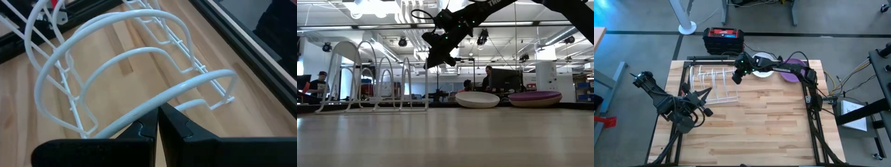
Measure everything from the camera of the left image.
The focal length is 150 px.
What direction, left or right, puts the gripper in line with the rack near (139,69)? left
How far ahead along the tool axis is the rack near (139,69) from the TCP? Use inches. 7.4
